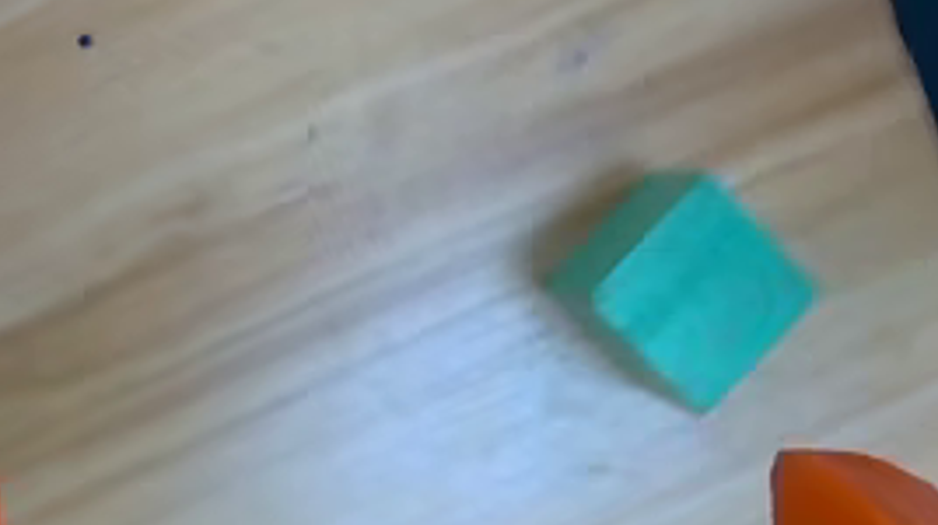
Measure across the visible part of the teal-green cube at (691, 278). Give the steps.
Real size ≈ 4.3 cm
Endpoints: (617, 353), (753, 217)
Size in the image = √((753 − 617)² + (353 − 217)²) = 192 px
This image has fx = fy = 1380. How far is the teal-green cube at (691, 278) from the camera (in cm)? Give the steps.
Depth = focal length × real size ÷ size in the image = 1380 × 4.3 ÷ 192 = 30.9 cm
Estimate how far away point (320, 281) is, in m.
0.344
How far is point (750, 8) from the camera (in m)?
0.343
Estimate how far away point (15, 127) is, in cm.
33.1
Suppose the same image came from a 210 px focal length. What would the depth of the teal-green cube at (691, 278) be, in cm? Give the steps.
Depth = focal length × real size ÷ size in the image = 210 × 4.3 ÷ 192 = 4.7 cm
